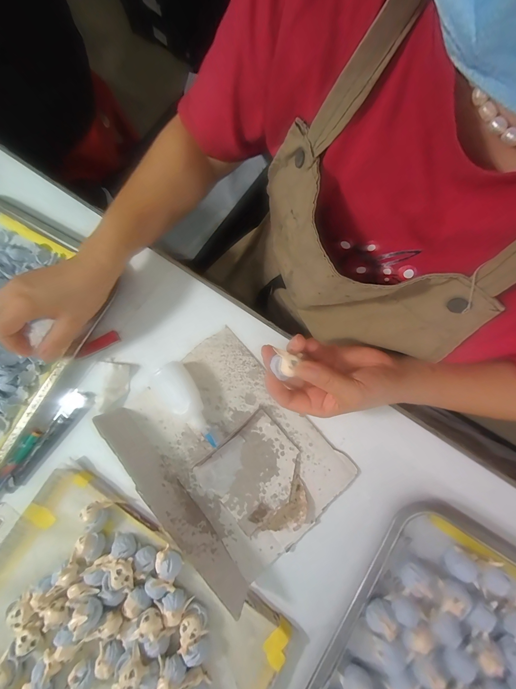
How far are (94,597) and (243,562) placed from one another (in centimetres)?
14.9

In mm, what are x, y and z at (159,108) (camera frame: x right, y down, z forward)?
(-454, -1086, 1324)

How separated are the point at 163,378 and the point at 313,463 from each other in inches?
7.60

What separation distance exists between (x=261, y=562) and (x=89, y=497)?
20.0 centimetres

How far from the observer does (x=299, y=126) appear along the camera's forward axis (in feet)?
0.743

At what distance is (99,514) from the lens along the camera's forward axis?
306mm

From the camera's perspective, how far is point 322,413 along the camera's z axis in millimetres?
273

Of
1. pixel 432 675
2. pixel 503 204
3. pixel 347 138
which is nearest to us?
pixel 503 204

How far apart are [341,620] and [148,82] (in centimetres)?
179.5

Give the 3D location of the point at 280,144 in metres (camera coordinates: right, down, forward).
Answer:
(0.020, -0.178, 0.255)

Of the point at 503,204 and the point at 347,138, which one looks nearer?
the point at 503,204

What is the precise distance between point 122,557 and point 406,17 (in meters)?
0.465

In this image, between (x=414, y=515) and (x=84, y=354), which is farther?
(x=84, y=354)

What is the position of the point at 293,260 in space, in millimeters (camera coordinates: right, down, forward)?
(36, -85, 289)

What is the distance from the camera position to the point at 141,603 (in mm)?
287

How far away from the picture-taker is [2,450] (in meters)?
0.326

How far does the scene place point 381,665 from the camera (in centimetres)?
27.4

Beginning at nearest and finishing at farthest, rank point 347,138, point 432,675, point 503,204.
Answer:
point 503,204 → point 347,138 → point 432,675

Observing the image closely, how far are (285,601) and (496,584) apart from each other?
209mm

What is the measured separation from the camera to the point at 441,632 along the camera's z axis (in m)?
0.271

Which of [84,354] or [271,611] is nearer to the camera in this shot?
[271,611]

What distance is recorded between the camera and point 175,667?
0.272 m

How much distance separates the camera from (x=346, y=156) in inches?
8.35
